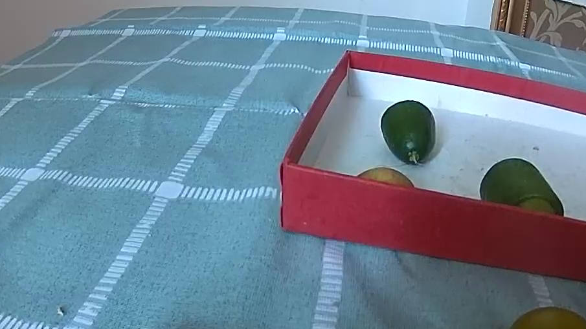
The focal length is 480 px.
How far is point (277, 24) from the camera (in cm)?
55.7
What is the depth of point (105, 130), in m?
0.291
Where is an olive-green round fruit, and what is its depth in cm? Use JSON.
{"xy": [381, 173], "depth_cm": 20.4}
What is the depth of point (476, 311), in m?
0.183
